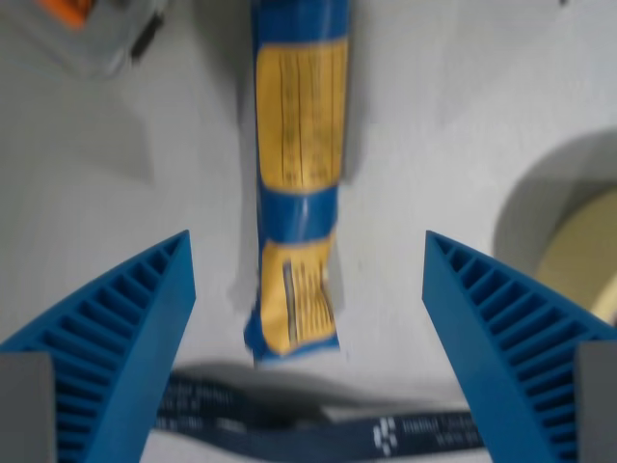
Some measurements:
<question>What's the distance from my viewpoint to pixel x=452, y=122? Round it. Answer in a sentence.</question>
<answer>I'd say 24cm.</answer>
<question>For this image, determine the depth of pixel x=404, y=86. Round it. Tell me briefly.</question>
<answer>Looks like 23cm.</answer>
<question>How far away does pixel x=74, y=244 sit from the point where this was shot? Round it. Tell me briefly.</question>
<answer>Somewhere near 26cm.</answer>
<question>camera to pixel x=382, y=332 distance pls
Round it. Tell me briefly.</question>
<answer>Depth: 27cm.</answer>
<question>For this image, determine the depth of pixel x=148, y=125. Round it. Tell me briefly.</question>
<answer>Depth: 24cm.</answer>
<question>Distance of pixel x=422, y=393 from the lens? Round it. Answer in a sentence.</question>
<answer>I'd say 29cm.</answer>
